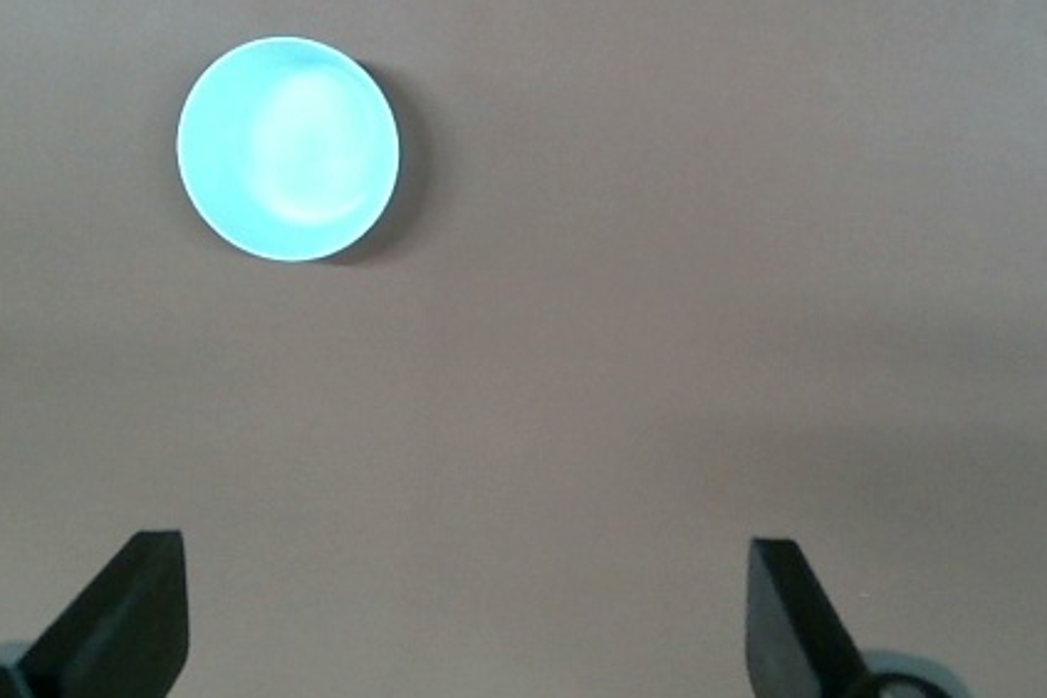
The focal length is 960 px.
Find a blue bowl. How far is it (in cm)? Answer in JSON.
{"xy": [288, 144], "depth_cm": 55.0}
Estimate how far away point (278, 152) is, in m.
0.55
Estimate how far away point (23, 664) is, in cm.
11.5
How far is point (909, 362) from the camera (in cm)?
55.0
